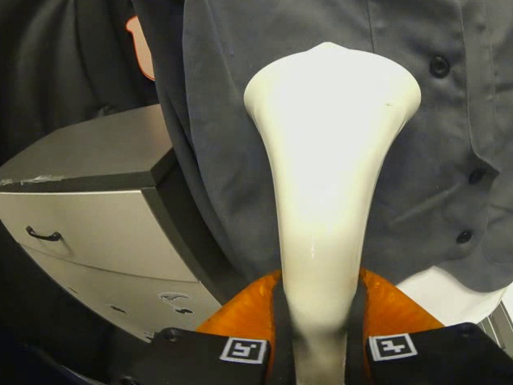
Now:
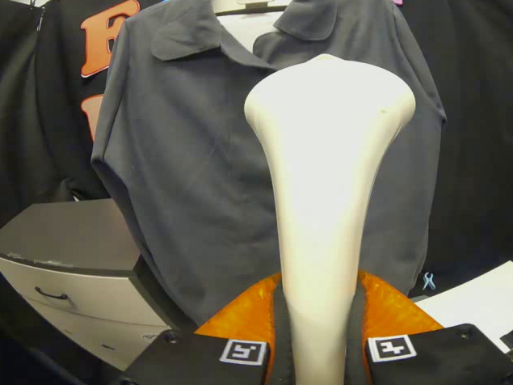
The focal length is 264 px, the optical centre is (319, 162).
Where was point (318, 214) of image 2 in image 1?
moved
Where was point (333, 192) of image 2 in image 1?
moved
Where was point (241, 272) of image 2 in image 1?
hidden
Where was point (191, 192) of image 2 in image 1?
[288, 20]
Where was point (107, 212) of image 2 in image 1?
[142, 121]
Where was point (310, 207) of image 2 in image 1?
moved
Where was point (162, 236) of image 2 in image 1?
[218, 99]
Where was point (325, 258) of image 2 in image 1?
moved
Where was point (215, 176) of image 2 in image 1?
out of view
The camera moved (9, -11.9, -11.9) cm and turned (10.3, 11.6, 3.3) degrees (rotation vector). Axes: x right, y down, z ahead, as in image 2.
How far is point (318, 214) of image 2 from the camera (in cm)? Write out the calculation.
In image 1: it moved, so can't triangulate
Depth ≈ 11.3 cm
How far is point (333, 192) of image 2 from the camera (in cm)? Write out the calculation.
In image 1: it moved, so can't triangulate
Depth ≈ 11.5 cm
